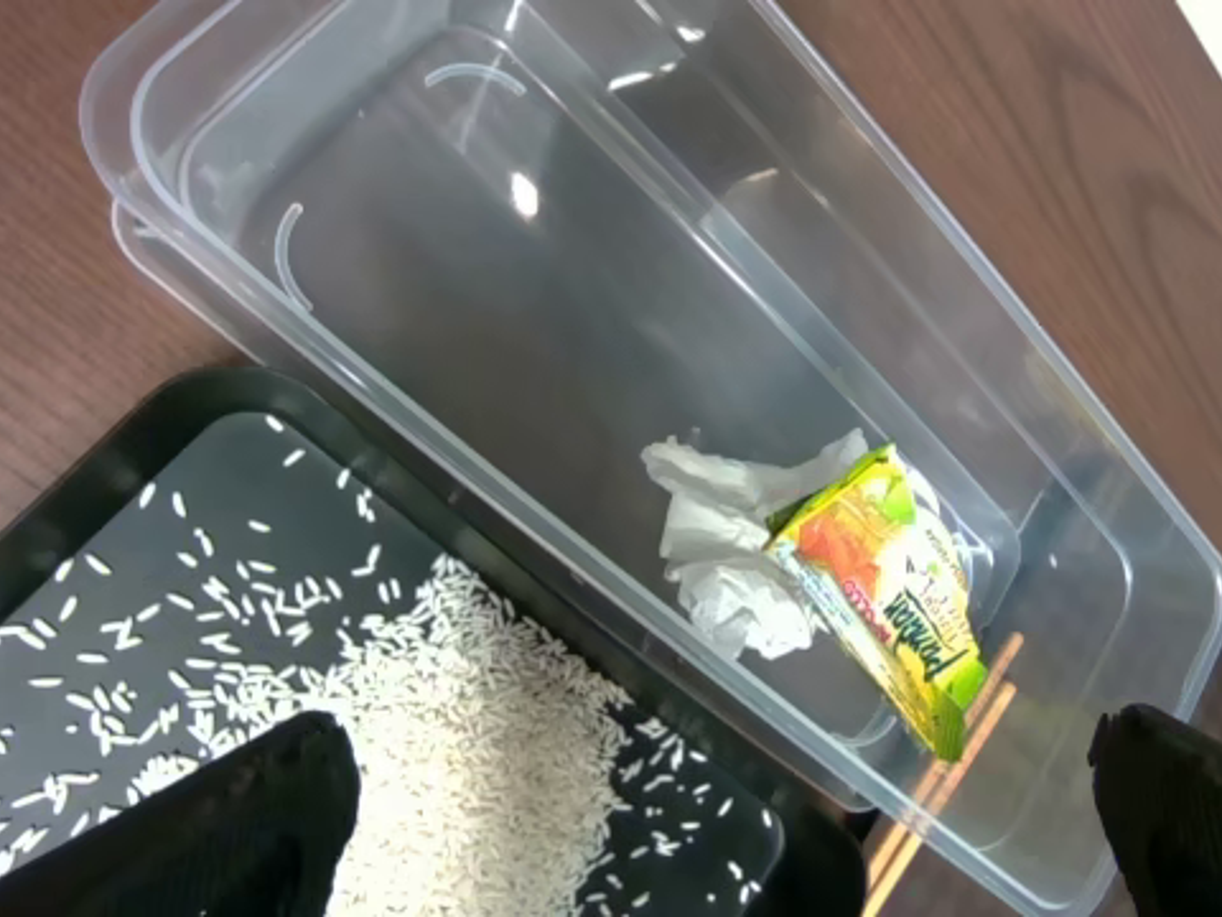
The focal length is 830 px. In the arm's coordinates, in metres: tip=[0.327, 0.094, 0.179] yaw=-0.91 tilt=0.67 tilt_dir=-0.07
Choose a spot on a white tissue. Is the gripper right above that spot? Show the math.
White tissue: pixel (726, 492)
Spot straight below the gripper: (438, 577)
Offset right in the picture ≈ 0.088 m
Offset up in the picture ≈ 0.027 m
Picture right, in the arm's axes = (cos(yaw), sin(yaw)) = (cos(-0.91), sin(-0.91)) = (0.614, -0.790)
Picture up, in the arm's axes = (-sin(yaw), cos(yaw)) = (0.790, 0.614)
Move = offset right × picture right + offset up × picture up = 0.088 × (0.614, -0.790) + 0.027 × (0.790, 0.614) = (0.075, -0.053) m
New position = tip + move = (0.327, 0.094) + (0.075, -0.053) = (0.402, 0.041) m
Distance to move = √(0.075² + (-0.053)²) = 0.092 m
Lined up (within 0.02 m)? 0.092 ≥ 0.02, so no
